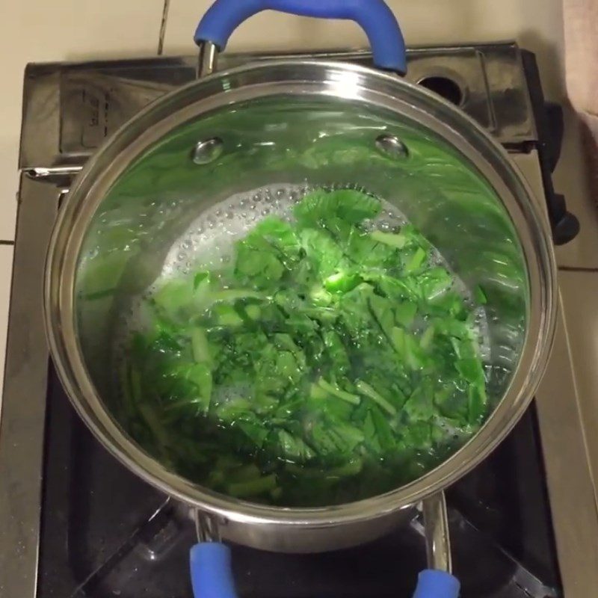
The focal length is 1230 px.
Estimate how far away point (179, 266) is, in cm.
68.6
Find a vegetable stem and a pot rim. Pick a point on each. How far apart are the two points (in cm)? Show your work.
Vegetable stem: pixel (338, 392), depth ≈ 63.5 cm
Pot rim: pixel (298, 86), depth ≈ 60.3 cm
Difference in the image plane ≈ 15.4 cm
Depth difference = 63.5 - 60.3 = 3.2 cm
Distance = √(difference in the image plane² + depth difference²) = √(15.4² + 3.2²) = 15.7 cm
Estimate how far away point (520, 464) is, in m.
0.627
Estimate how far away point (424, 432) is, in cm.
62.7
